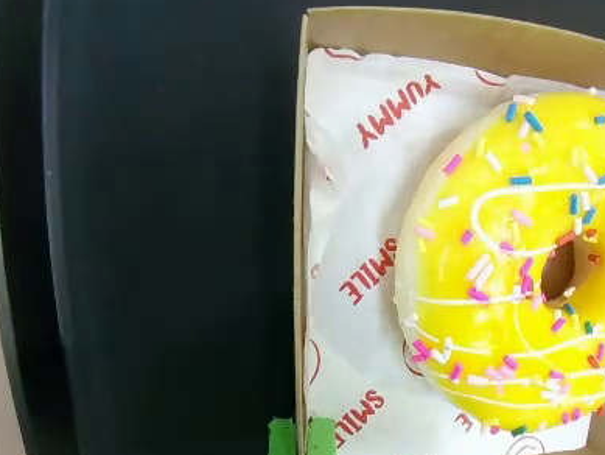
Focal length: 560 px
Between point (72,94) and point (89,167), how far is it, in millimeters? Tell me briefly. The straight-line distance between point (89,167) and point (72,94) is 21 millimeters.
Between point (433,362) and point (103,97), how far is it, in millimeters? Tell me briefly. The straight-line distance between point (103,97) and point (433,362) is 112 millimeters.
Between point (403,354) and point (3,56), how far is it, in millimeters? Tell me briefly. The straight-line distance between point (3,56) and point (403,354) is 137 millimeters.
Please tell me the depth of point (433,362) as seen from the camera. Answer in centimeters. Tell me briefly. The distance between the lens and point (433,362) is 13.4 centimeters.
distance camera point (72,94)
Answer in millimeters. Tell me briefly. From the lens, point (72,94) is about 144 millimeters away.
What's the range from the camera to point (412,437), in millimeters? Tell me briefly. Along the camera's viewing axis, point (412,437) is 156 millimeters out.
